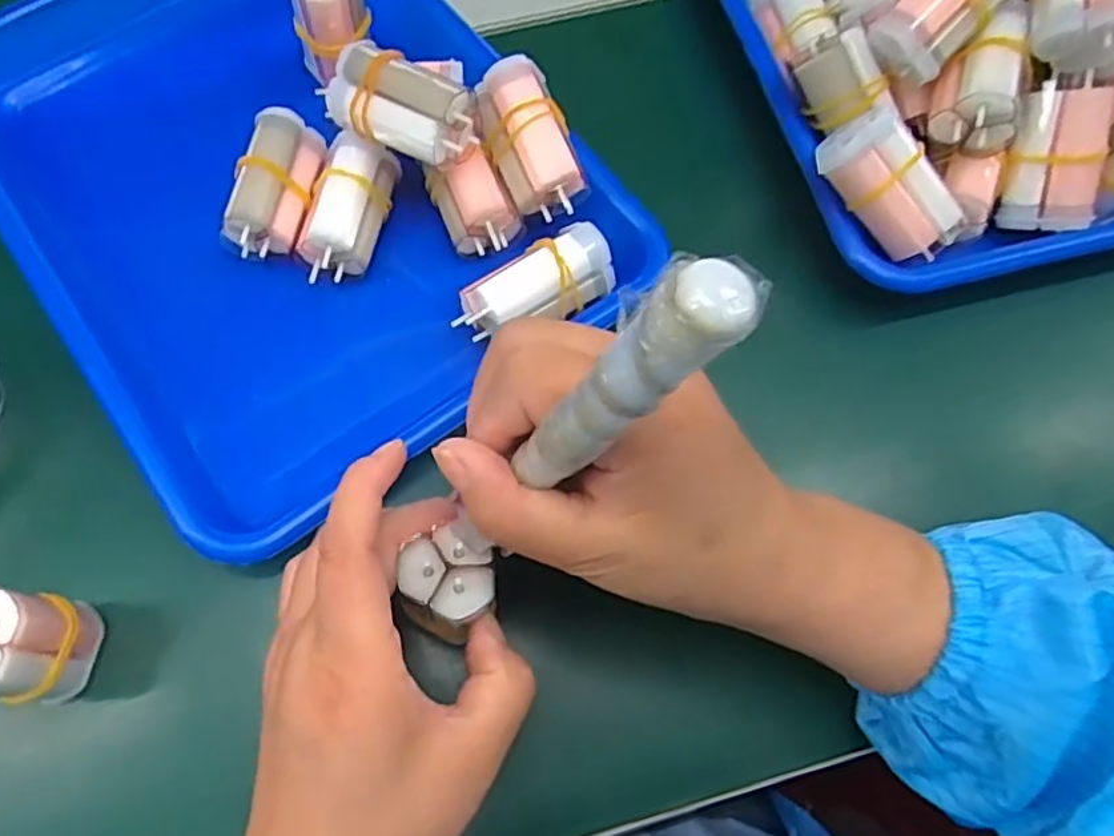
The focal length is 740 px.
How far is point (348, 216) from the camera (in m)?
0.338
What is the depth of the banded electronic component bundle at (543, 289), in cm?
33.1
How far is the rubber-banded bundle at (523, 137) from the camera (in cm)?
33.7
